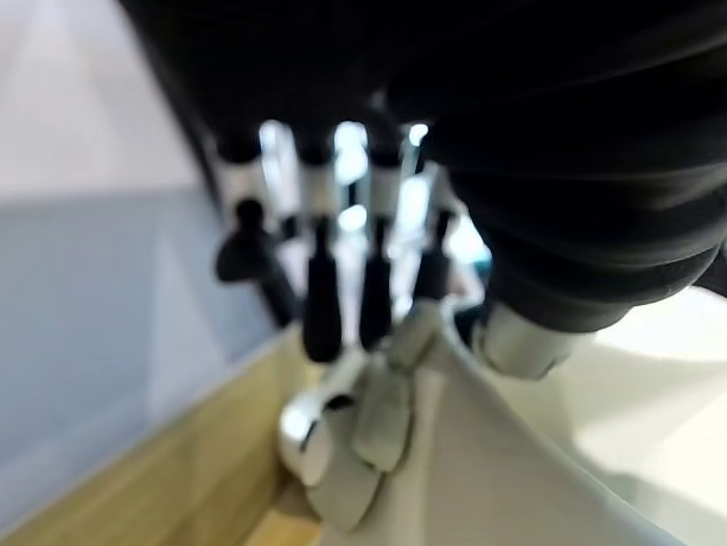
nearer item, the spot at [390, 379] vs the spot at [154, 19]:
the spot at [154, 19]
the spot at [565, 258] depth estimate:
8 centimeters
shallower of the spot at [25, 510] and the spot at [234, 89]:
the spot at [234, 89]
lens-to-spot at [342, 455] distance:
16 centimeters
real distance the spot at [390, 379] to the spot at [342, 455]:
4 centimeters
